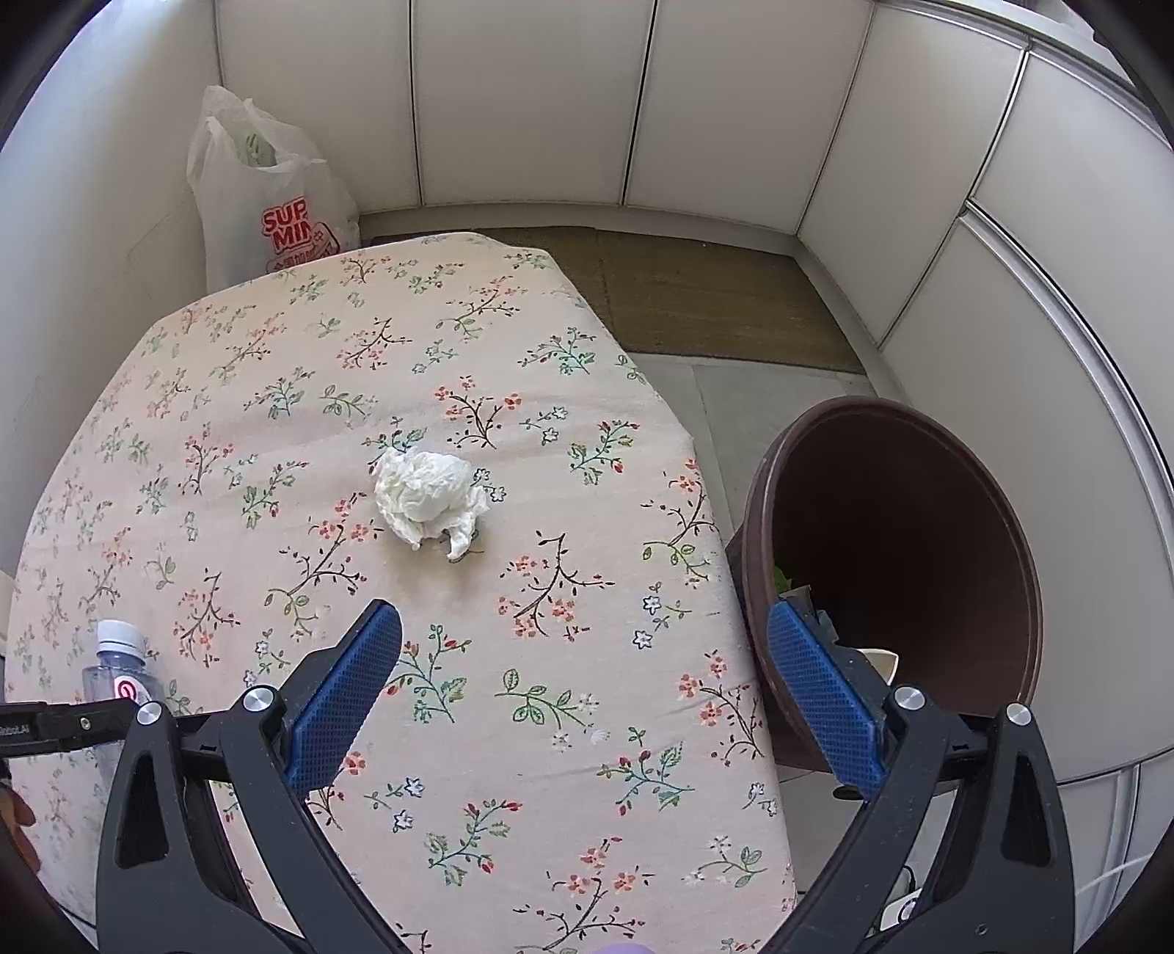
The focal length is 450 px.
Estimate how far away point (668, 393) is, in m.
0.65
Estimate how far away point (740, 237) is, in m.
0.89
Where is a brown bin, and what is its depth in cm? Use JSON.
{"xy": [870, 505], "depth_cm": 33.4}
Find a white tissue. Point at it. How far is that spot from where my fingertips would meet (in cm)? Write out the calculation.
Where the fingertips would meet: at (590, 604), depth ≈ 12.9 cm
White tissue: at (425, 494), depth ≈ 20.7 cm
Forward = object depth - fingertip depth = 20.7 - 12.9 = 7.8 cm
Right of the fingertips ≈ -7.8 cm
Down from the fingertips ≈ -2.9 cm
Straight-line distance = √(forward² + right² + down²) = √(7.8² + (-7.8)² + (-2.9)²) = 11.4 cm
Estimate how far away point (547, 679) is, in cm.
19.3
